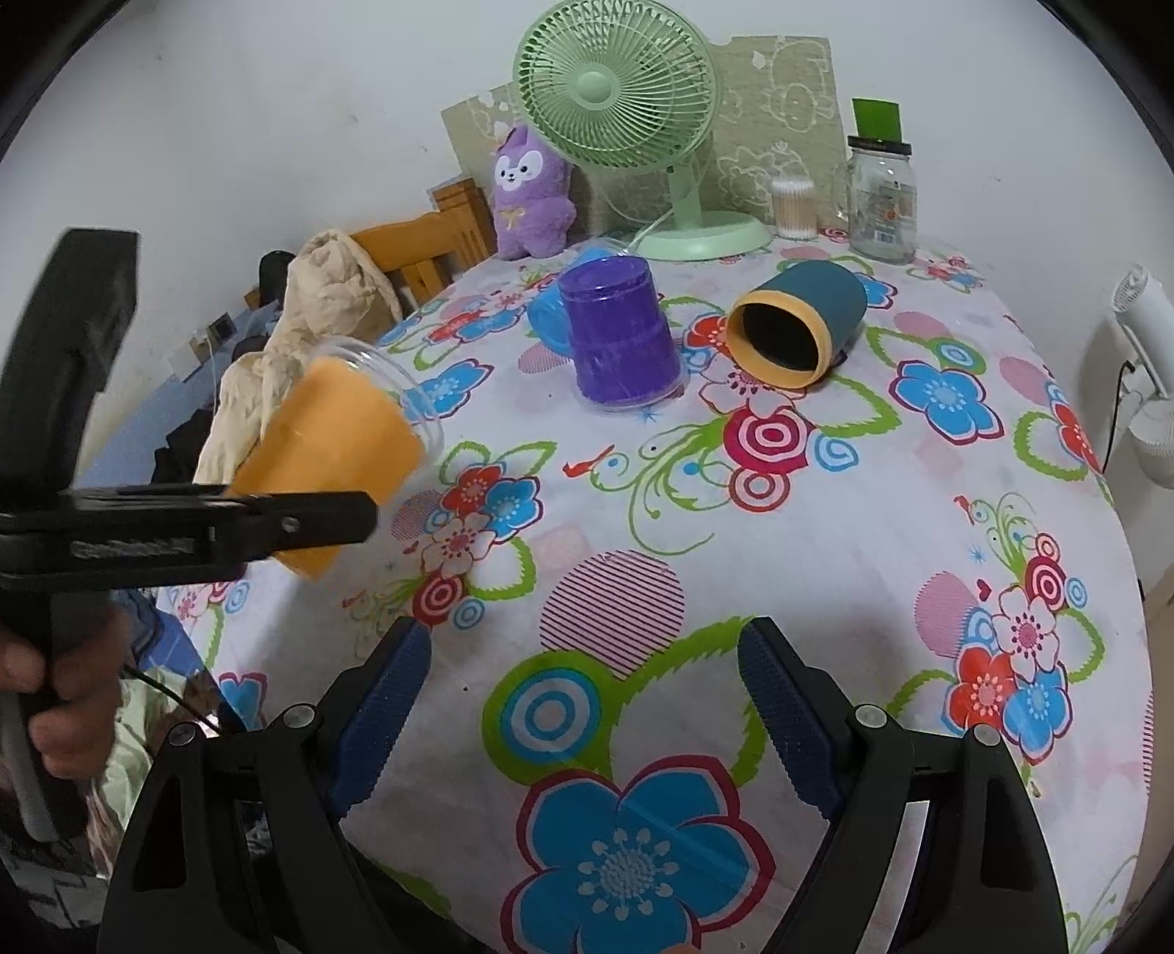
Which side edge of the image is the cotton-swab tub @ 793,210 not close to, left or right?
left

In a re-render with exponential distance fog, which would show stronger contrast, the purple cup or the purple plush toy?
the purple cup

